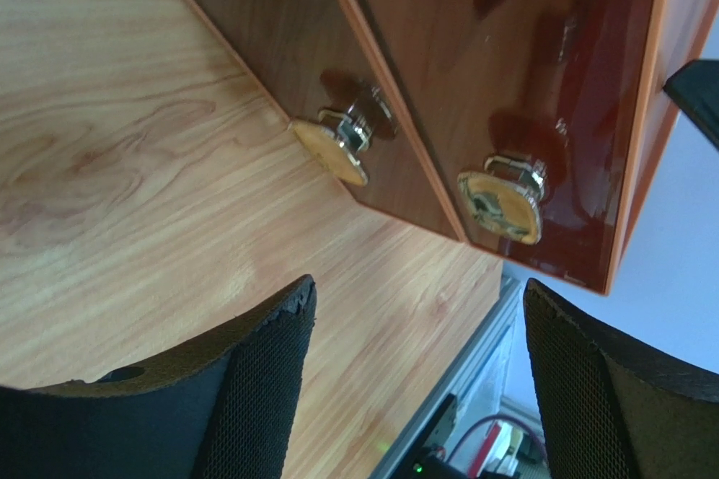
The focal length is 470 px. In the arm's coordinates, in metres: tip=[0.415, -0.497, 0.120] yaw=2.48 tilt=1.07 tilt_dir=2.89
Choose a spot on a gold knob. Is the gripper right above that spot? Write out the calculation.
Gold knob: pixel (504, 189)
Going straight down, the gripper lands at: (214, 208)
Offset right in the image ≈ 0.023 m
Offset up in the image ≈ 0.029 m
Image right, in the arm's axes = (cos(yaw), sin(yaw)) = (cos(2.48), sin(2.48)) = (-0.789, 0.614)
Image up, in the arm's axes = (-sin(yaw), cos(yaw)) = (-0.614, -0.789)
Move = offset right · image right + offset up · image up = 0.023 · (-0.789, 0.614) + 0.029 · (-0.614, -0.789) = (-0.036, -0.009) m
Target = tip + move = (0.415, -0.497) + (-0.036, -0.009) = (0.379, -0.506) m
Distance to move = √((-0.036)² + (-0.009)²) = 0.037 m
Lined up (within 0.02 m)? 0.037 ≥ 0.02, so no
